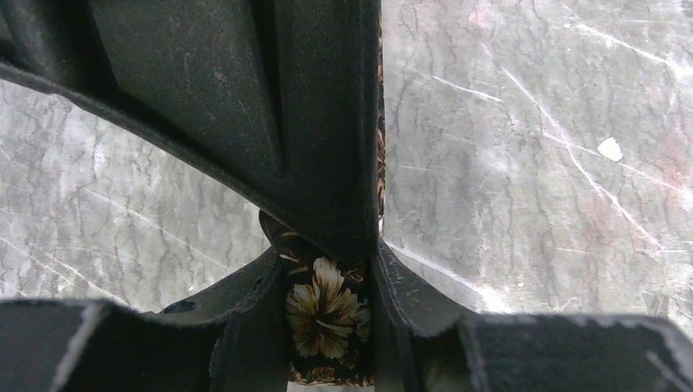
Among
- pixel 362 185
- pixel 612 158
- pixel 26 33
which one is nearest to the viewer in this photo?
pixel 26 33

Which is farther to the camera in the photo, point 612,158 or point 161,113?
point 612,158

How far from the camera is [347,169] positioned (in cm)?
9.0

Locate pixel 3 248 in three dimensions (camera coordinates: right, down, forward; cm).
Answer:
(-15.3, 2.3, 16.7)

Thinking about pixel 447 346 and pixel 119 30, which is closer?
pixel 447 346

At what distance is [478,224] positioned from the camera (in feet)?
0.51

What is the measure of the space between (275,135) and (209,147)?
0.052 ft

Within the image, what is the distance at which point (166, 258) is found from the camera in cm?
16.1

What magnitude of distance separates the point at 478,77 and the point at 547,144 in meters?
0.04

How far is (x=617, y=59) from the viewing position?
16.3cm

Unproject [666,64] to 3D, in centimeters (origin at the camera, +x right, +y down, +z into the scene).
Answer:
(13.9, -5.7, 16.1)

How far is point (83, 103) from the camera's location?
7.3 cm

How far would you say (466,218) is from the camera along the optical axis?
15.5 cm

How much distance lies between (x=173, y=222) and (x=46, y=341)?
140 millimetres

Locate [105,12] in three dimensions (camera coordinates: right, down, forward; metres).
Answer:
(-0.046, -0.035, 0.072)

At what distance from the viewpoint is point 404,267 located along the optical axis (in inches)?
4.11

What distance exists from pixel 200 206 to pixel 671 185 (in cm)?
19.8

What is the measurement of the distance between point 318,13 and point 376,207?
0.158 feet

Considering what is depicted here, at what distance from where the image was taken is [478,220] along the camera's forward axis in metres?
0.15

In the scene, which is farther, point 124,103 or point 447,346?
point 124,103

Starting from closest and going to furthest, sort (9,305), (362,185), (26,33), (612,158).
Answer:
(9,305) < (26,33) < (362,185) < (612,158)

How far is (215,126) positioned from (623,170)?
0.16m

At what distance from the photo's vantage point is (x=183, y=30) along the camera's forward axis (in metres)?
0.07
